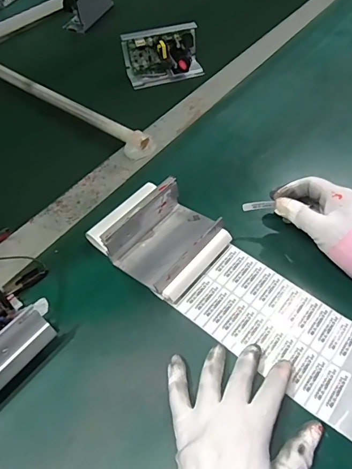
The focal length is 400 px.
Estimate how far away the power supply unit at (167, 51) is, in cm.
68.5
